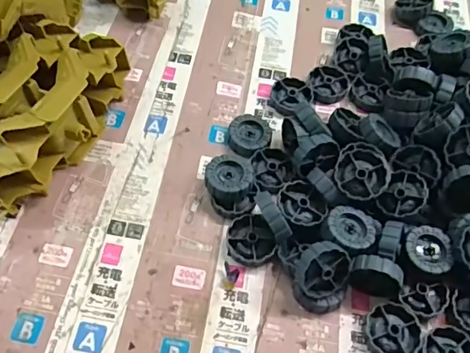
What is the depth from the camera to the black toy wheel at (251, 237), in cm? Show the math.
Edge pixels: (252, 214), (252, 267)
Actual size across the line of sight ≈ 4.1 cm
Size in the image = 267 − 214 = 53 px
Focal length ≈ 490 px
Distance from the camera = focal length × actual size / size in the image = 490 × 4.1 / 53 = 37.9 cm
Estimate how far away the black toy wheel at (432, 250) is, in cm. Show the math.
Edge pixels: (429, 226), (429, 273)
Actual size across the line of sight ≈ 3.6 cm
Size in the image = 273 − 226 = 47 px
Distance from the camera = focal length × actual size / size in the image = 490 × 3.6 / 47 = 37.5 cm
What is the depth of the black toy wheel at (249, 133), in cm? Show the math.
Edge pixels: (227, 135), (272, 135)
Actual size across the line of sight ≈ 3.9 cm
Size in the image = 272 − 227 = 45 px
Distance from the camera = focal length × actual size / size in the image = 490 × 3.9 / 45 = 42.5 cm
